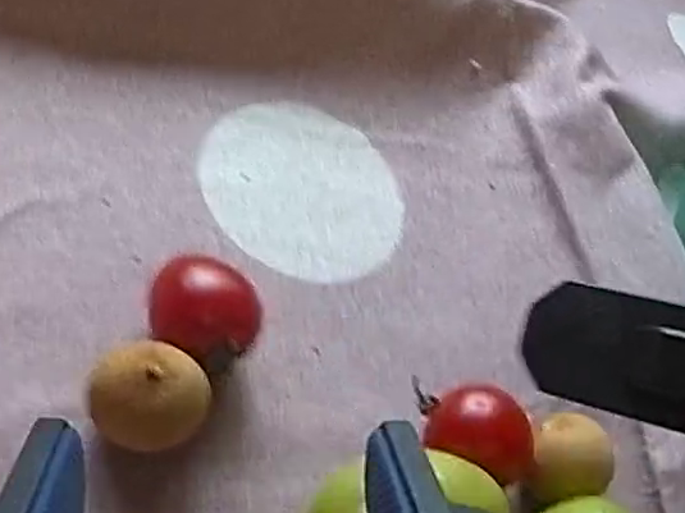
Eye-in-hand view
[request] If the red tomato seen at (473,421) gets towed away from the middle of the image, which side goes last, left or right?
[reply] left
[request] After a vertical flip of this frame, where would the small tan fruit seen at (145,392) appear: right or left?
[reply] left
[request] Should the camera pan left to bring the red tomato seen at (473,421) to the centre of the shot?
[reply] no
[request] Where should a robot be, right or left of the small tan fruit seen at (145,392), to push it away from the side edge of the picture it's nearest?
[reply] left
